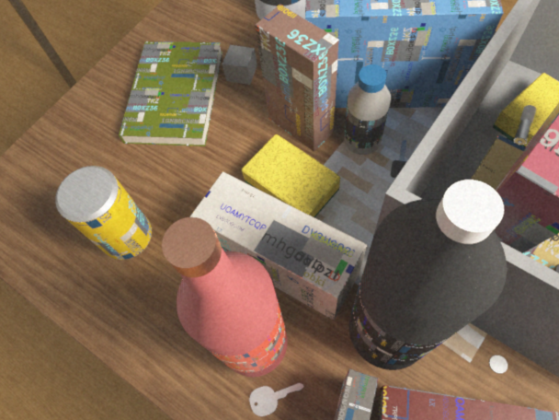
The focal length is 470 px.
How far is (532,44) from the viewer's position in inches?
24.76

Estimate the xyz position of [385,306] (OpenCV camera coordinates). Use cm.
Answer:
(7.3, 6.6, 32.2)

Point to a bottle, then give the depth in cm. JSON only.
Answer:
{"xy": [428, 274], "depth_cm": 27.7}

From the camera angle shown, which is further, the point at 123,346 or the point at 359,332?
the point at 123,346

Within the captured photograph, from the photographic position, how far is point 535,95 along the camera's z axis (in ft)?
1.972

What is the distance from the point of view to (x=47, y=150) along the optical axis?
0.661 metres

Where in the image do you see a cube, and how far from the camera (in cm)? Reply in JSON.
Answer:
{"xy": [240, 64], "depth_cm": 65.7}

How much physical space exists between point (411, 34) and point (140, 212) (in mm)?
375

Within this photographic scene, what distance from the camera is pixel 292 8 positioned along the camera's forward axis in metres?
0.704

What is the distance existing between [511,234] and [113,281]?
1.453ft

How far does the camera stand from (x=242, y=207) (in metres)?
0.493

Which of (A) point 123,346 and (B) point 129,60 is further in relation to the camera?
(B) point 129,60

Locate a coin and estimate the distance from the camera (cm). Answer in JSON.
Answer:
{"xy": [498, 364], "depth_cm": 49.8}

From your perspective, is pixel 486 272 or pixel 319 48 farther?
pixel 319 48

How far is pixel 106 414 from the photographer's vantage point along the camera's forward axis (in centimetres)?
108.5

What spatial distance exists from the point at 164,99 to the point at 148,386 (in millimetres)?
379

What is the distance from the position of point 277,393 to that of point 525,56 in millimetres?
552

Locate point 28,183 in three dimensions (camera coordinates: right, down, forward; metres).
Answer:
(-0.344, -0.036, 0.640)

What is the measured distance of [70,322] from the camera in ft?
1.808

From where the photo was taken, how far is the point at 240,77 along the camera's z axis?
2.223 ft

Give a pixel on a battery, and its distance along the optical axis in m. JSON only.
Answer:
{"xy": [525, 124], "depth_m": 0.567}
